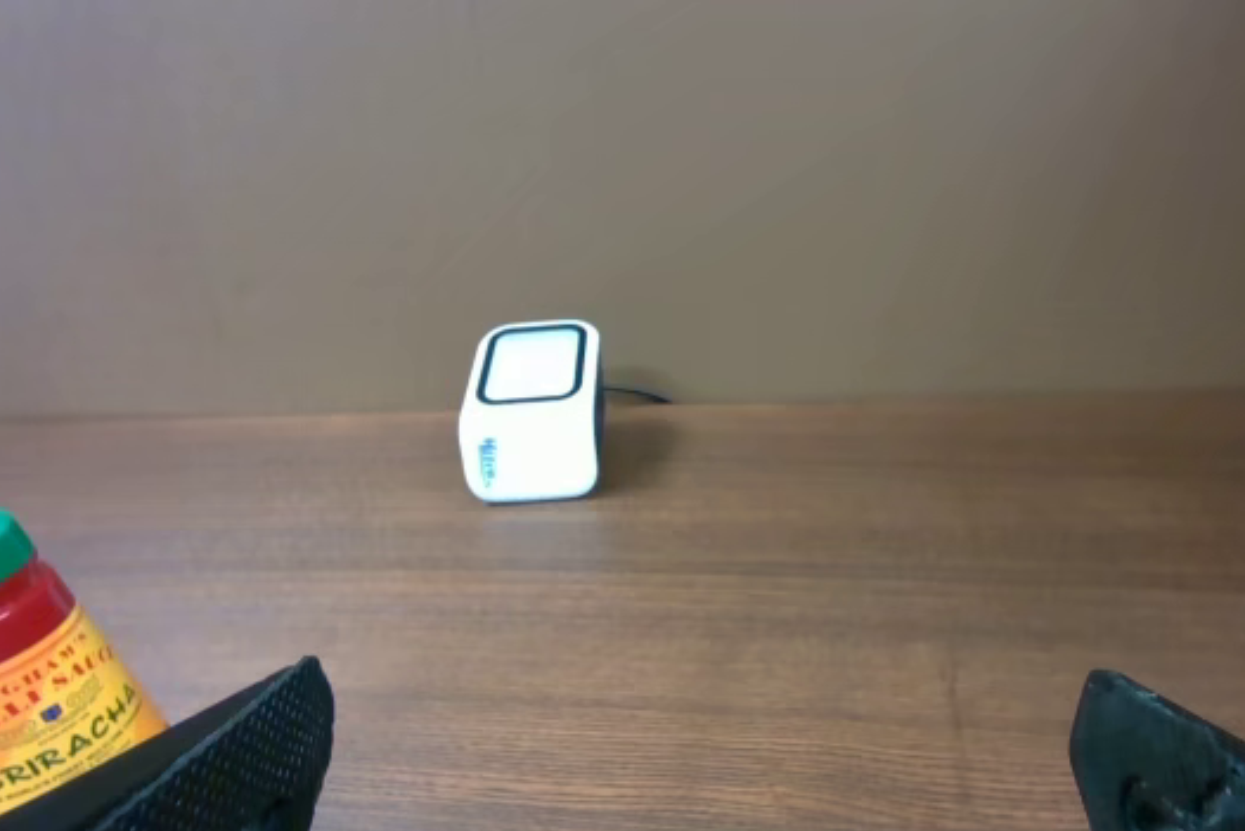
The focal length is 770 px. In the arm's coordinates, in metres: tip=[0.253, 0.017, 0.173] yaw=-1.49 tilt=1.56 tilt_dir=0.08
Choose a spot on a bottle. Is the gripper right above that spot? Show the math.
Bottle: at (55, 711)
Where the gripper would land: below the image
Error right in the image ≈ -0.199 m
Error up in the image ≈ 0.095 m
Image right, in the arm's axes = (cos(yaw), sin(yaw)) = (cos(-1.49), sin(-1.49)) = (0.081, -0.997)
Image up, in the arm's axes = (-sin(yaw), cos(yaw)) = (0.997, 0.081)
Move = error right × image right + error up × image up = -0.199 × (0.081, -0.997) + 0.095 × (0.997, 0.081) = (0.079, 0.206) m
New position = tip + move = (0.253, 0.017) + (0.079, 0.206) = (0.332, 0.223) m
Distance to move = √(0.079² + 0.206²) = 0.221 m
Lined up (within 0.02 m)? 0.221 ≥ 0.02, so no
